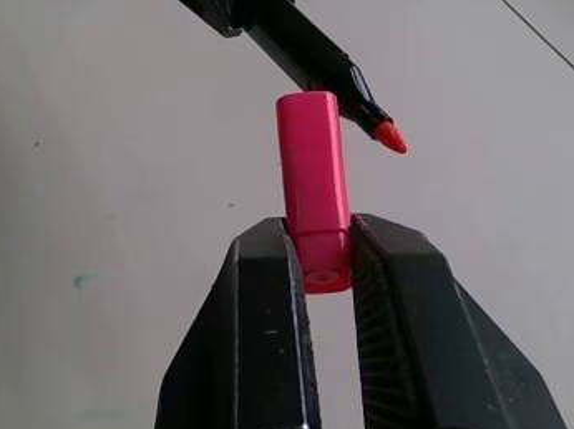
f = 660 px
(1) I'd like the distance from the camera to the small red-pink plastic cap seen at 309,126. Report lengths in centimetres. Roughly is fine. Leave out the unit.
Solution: 11
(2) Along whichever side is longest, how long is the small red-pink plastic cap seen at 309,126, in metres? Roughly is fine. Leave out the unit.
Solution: 0.03
